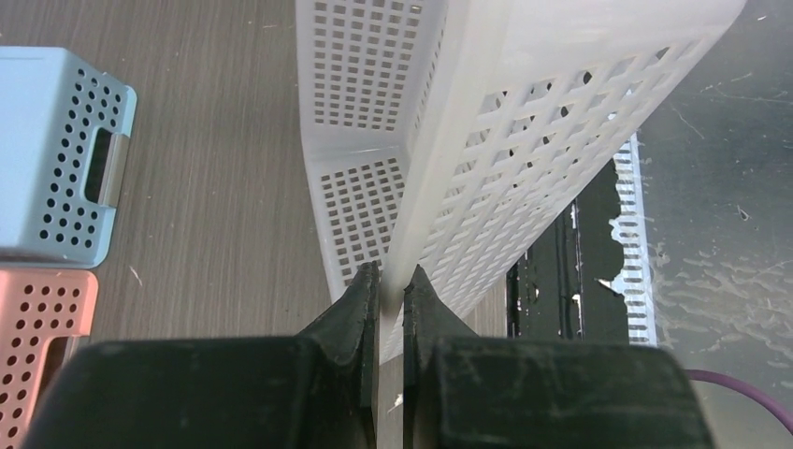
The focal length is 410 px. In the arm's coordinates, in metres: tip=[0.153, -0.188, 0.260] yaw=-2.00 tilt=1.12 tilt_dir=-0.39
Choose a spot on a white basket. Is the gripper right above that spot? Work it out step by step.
White basket: pixel (477, 98)
Going straight down, the gripper lands at: (410, 309)
Gap right in the picture ≈ 0.024 m
Gap up in the picture ≈ 0.026 m
Picture right, in the arm's axes = (cos(yaw), sin(yaw)) = (cos(-2.00), sin(-2.00)) = (-0.416, -0.909)
Picture up, in the arm's axes = (-sin(yaw), cos(yaw)) = (0.909, -0.416)
Move = gap right · picture right + gap up · picture up = 0.024 · (-0.416, -0.909) + 0.026 · (0.909, -0.416) = (0.014, -0.033) m
Goal = tip + move = (0.153, -0.188) + (0.014, -0.033) = (0.167, -0.221) m
Length of the move = √(0.014² + (-0.033)²) = 0.036 m
Lined up (within 0.02 m)? 0.036 ≥ 0.02, so no
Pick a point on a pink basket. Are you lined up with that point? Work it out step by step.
Pink basket: pixel (48, 296)
Going straight down, the gripper lands at: (410, 309)
Gap right in the picture ≈ -0.329 m
Gap up in the picture ≈ 0.007 m
Picture right, in the arm's axes = (cos(yaw), sin(yaw)) = (cos(-2.00), sin(-2.00)) = (-0.416, -0.909)
Picture up, in the arm's axes = (-sin(yaw), cos(yaw)) = (0.909, -0.416)
Move = gap right · picture right + gap up · picture up = -0.329 · (-0.416, -0.909) + 0.007 · (0.909, -0.416) = (0.143, 0.296) m
Goal = tip + move = (0.153, -0.188) + (0.143, 0.296) = (0.296, 0.108) m
Length of the move = √(0.143² + 0.296²) = 0.329 m
Lined up (within 0.02 m)? 0.329 ≥ 0.02, so no
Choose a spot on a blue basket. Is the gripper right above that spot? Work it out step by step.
Blue basket: pixel (67, 105)
Going straight down, the gripper lands at: (410, 309)
Gap right in the picture ≈ -0.320 m
Gap up in the picture ≈ 0.182 m
Picture right, in the arm's axes = (cos(yaw), sin(yaw)) = (cos(-2.00), sin(-2.00)) = (-0.416, -0.909)
Picture up, in the arm's axes = (-sin(yaw), cos(yaw)) = (0.909, -0.416)
Move = gap right · picture right + gap up · picture up = -0.320 · (-0.416, -0.909) + 0.182 · (0.909, -0.416) = (0.299, 0.215) m
Goal = tip + move = (0.153, -0.188) + (0.299, 0.215) = (0.452, 0.027) m
Length of the move = √(0.299² + 0.215²) = 0.368 m
Lined up (within 0.02 m)? 0.368 ≥ 0.02, so no
